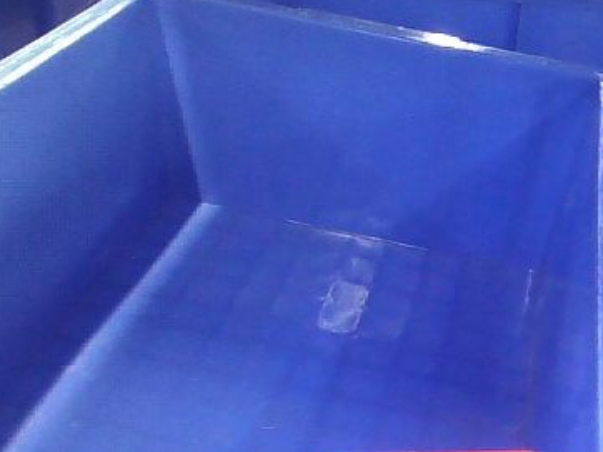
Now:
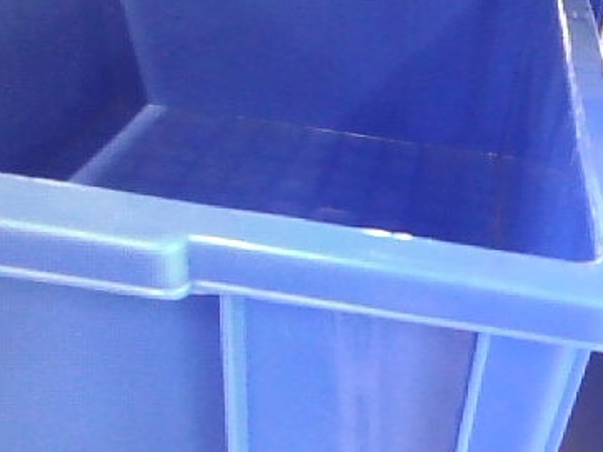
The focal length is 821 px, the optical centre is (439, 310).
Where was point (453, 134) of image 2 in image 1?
[496, 250]
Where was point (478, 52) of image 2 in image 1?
[525, 181]
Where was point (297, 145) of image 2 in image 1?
[343, 258]
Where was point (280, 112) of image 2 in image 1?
[329, 219]
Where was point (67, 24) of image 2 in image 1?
[130, 146]
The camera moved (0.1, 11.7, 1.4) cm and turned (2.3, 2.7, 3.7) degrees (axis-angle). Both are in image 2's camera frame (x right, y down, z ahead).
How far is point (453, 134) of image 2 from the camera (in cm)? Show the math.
In image 1: (496, 250)
Lens distortion: small
Corrected for the turn = (496, 250) rotated by (-2.3, -2.7, -3.7) degrees = (454, 281)
Disparity in y = 281 - 134 = 147 px
Pixels from centre = 281 - 310 = -29 px
Depth = (focal length × move down - pixels from centre × move ahead) / disparity = (821 × 11.7 - (-29) × 1.4) / 147 = (9605.7 - (-40.6)) / 147 = 9646.3 / 147 = 65.6 cm
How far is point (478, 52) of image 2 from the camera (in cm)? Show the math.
In image 1: (525, 181)
Lens distortion: small
Corrected for the turn = (525, 181) rotated by (-2.3, -2.7, -3.7) degrees = (478, 211)
Disparity in y = 211 - 52 = 159 px
Pixels from centre = 211 - 310 = -99 px
Depth = (focal length × move down - pixels from centre × move ahead) / disparity = (821 × 11.7 - (-99) × 1.4) / 159 = (9605.7 - (-138.6)) / 159 = 9744.3 / 159 = 61.3 cm
